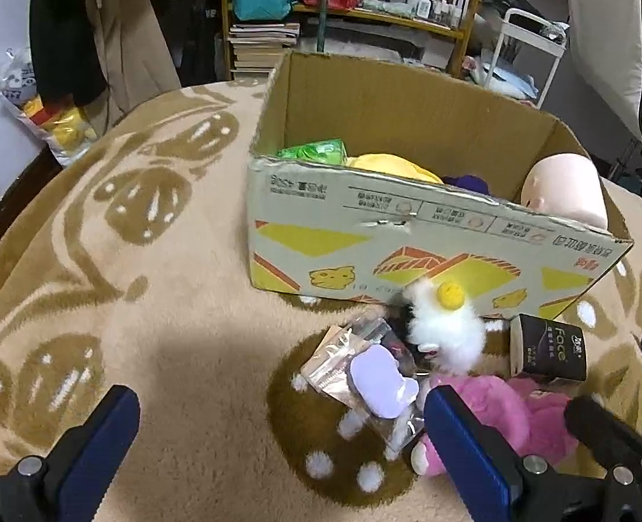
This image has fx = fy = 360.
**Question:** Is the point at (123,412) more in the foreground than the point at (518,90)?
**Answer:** yes

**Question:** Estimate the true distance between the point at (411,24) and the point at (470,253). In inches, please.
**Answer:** 37.0 inches

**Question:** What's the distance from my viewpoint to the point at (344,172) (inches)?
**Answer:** 5.9 inches

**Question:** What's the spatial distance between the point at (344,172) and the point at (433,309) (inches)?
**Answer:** 3.5 inches

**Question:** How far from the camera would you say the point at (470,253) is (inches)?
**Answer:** 7.5 inches

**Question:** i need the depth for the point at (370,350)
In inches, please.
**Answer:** 8.0 inches

